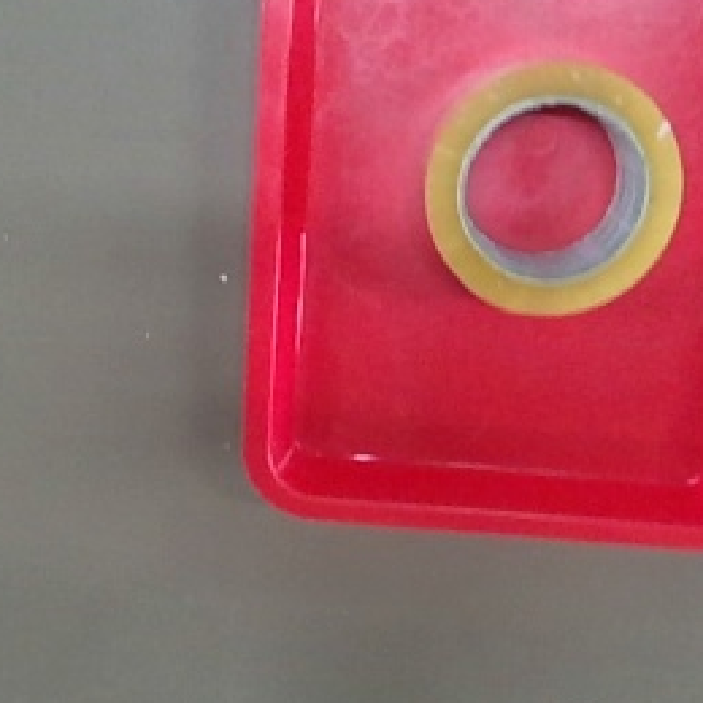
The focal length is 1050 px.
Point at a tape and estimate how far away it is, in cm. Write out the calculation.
Position in the image: (536, 282)
Endpoints: (425, 189), (682, 189)
Apparent size = 682 − 425 = 257 px
Physical size ≈ 11.1 cm
Depth = focal length × physical size ÷ apparent size = 1050 × 11.1 ÷ 257 = 45.4 cm
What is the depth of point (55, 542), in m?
0.578
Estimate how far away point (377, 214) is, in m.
0.513
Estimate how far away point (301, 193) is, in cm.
50.5
